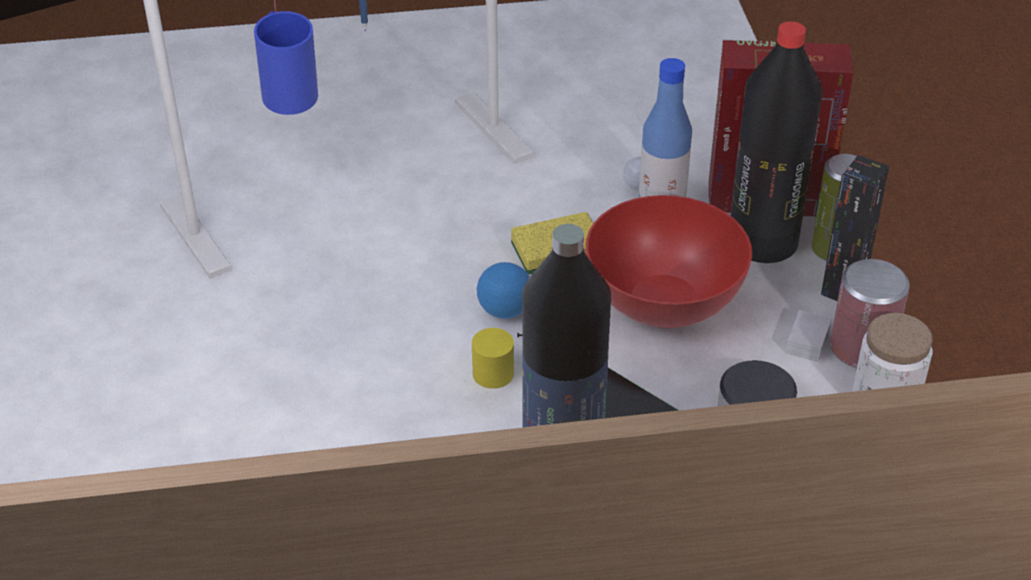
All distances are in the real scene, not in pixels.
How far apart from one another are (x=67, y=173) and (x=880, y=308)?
1065mm

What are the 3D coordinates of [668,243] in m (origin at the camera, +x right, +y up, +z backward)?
(0.188, 0.057, -1.894)

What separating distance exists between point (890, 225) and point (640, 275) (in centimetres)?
160.3

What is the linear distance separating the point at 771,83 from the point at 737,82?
0.320 ft

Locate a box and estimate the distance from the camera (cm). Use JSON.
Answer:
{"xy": [855, 220], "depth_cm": 176.6}

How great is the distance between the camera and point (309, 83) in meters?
1.821

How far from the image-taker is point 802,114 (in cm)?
175.7

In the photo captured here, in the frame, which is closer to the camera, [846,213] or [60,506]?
[60,506]

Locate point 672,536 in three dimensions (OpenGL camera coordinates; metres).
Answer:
(0.121, -0.189, -1.189)

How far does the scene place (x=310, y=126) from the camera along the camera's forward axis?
2.118 meters

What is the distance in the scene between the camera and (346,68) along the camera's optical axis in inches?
87.37

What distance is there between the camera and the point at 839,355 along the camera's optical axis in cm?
177.3

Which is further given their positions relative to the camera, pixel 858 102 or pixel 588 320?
pixel 858 102

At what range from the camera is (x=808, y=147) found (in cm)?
180.2

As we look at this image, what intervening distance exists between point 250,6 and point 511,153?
83.89 inches

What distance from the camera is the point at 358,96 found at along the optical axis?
85.37 inches

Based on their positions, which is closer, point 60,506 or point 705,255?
point 60,506

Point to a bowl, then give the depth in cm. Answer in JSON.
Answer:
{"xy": [669, 258], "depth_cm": 189.3}

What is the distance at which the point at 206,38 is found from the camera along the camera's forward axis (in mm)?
2277
